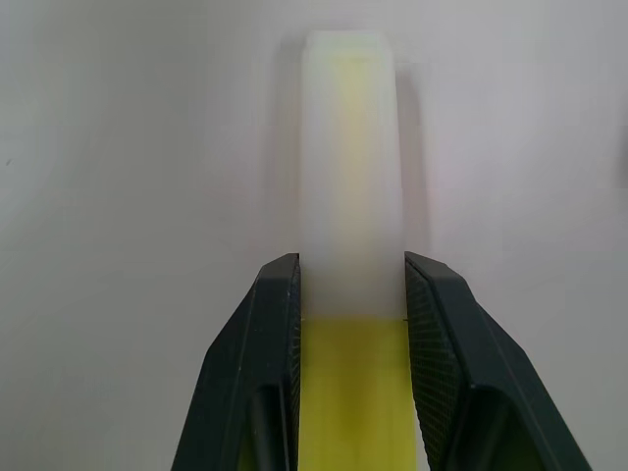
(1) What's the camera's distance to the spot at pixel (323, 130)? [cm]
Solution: 9.3
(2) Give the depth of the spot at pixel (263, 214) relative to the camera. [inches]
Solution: 4.3
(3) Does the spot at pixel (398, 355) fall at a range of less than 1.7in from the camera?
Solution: nope
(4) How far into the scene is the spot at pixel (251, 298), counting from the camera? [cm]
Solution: 7.1
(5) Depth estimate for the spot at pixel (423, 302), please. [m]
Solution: 0.073
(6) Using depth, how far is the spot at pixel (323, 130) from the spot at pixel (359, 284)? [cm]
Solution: 3.8
